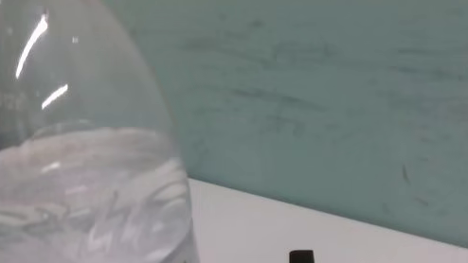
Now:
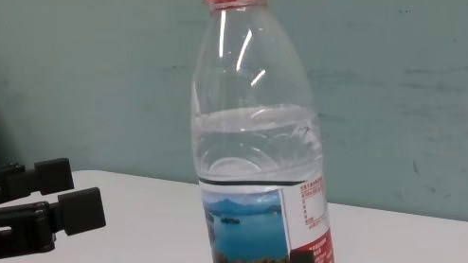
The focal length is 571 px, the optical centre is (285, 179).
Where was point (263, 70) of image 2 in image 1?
[65, 84]
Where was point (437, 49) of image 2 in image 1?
[434, 23]
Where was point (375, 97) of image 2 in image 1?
[356, 83]
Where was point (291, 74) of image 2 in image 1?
[124, 92]
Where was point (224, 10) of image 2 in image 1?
out of view
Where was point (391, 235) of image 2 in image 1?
out of view
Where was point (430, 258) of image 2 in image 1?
out of view
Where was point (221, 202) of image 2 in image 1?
out of view
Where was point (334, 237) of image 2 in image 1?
out of view
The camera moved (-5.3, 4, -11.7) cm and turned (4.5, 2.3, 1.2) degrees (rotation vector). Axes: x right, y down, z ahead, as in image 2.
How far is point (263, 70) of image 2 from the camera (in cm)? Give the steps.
Same point in image 1: (65, 84)
Lens distortion: small
With the camera's turn undone = (65, 84) rotated by (-4.5, -2.3, -1.2) degrees = (39, 133)
Disparity in x = 39 - 263 = -224 px
Pixels from centre = 39 - 285 = -246 px
Depth = (focal length * move right - pixels from centre * move ahead) / disparity = (571 * (-5.3) - (-246) * (-11.7)) / (-224) = (-3026.3 - 2878.2) / (-224) = -5904.5 / (-224) = 26.4 cm
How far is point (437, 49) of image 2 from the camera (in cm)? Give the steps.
Same point in image 1: (434, 23)
Lens distortion: small
With the camera's turn undone = (434, 23) rotated by (-4.5, -2.3, -1.2) degrees = (405, 69)
Disparity in x = 405 - 437 = -32 px
Pixels from centre = 405 - 285 = 120 px
Depth = (focal length * move right - pixels from centre * move ahead) / disparity = (571 * (-5.3) - 120 * (-11.7)) / (-32) = (-3026.3 - (-1404)) / (-32) = -1622.3 / (-32) = 50.7 cm
